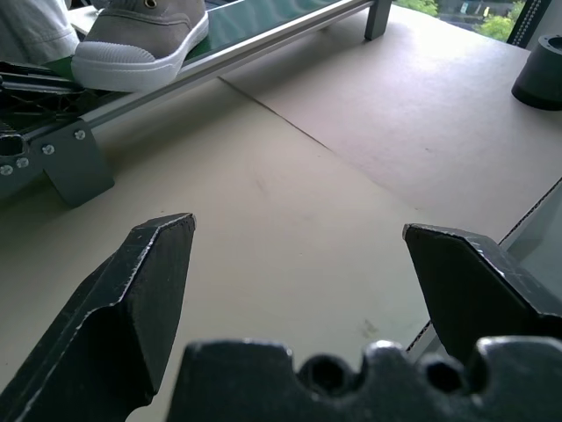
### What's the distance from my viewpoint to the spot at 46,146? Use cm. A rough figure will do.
20 cm

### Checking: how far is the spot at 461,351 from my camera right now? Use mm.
73 mm

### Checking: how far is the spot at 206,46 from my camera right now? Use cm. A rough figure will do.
26 cm

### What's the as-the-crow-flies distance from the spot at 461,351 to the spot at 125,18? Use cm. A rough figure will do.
26 cm

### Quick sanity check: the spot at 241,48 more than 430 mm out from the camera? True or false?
False

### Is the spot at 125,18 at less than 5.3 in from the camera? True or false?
False

